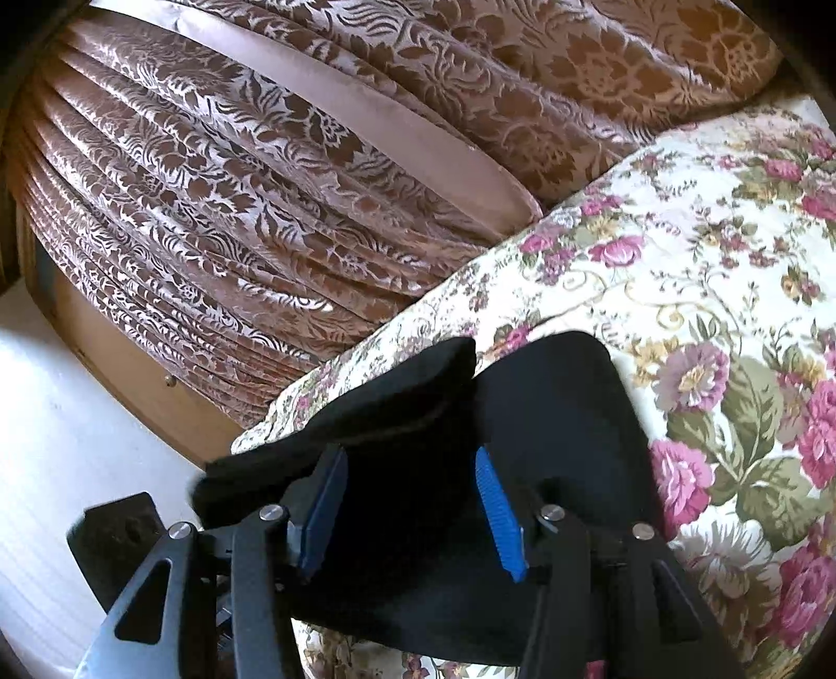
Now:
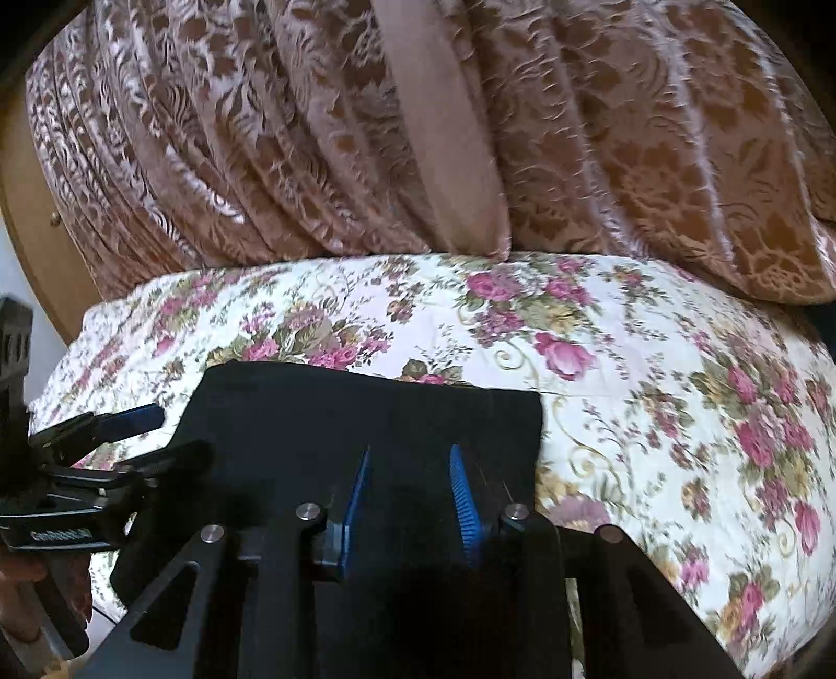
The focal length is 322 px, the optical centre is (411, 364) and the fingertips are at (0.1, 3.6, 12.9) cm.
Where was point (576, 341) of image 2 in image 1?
[623, 234]
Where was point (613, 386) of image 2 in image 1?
[671, 246]
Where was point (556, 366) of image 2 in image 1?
[615, 262]
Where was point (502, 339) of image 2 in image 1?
[563, 271]
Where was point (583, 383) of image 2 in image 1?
[643, 260]
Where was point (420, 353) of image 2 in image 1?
[503, 319]
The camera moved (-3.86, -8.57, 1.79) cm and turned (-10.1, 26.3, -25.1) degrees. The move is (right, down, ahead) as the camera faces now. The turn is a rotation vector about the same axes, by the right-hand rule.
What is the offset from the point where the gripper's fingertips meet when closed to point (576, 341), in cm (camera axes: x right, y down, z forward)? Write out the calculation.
Same point in image 1: (623, 234)
Lens distortion: significant, but it mostly cancels in the depth
With the camera's turn undone = (623, 234) rotated by (10.1, -26.3, 25.1) degrees = (500, 259)
Parallax in y = 259 - 341 = -82 px
Pixels from centre = 259 - 364 = -105 px
Depth = (focal length · move down - pixels from centre · move ahead) / parallax = (322 · (-8.57) - (-105) · 1.79) / (-82) = (-2759.54 - (-187.95)) / (-82) = -2571.59 / (-82) = 31.4 cm
Right of the camera ≈ 17.9 cm
Down from the camera ≈ -2.5 cm
From the fingertips = (right, down, depth) - fingertips = (17.9, -2.5, 31.4) - (0.1, 3.6, 12.9) = (17.8, -6.1, 18.5) cm
Between the fingers? no
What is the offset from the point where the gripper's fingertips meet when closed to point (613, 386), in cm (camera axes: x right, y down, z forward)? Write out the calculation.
Same point in image 1: (671, 246)
Lens distortion: significant, but it mostly cancels in the depth
With the camera's turn undone = (671, 246) rotated by (10.1, -26.3, 25.1) degrees = (522, 288)
Parallax in y = 288 - 386 = -98 px
Pixels from centre = 288 - 364 = -76 px
Depth = (focal length · move down - pixels from centre · move ahead) / parallax = (322 · (-8.57) - (-76) · 1.79) / (-98) = (-2759.54 - (-136.04)) / (-98) = -2623.5 / (-98) = 26.8 cm
Right of the camera ≈ 19.7 cm
Down from the camera ≈ 2.2 cm
From the fingertips = (right, down, depth) - fingertips = (19.7, 2.2, 26.8) - (0.1, 3.6, 12.9) = (19.6, -1.4, 13.9) cm
Between the fingers? no
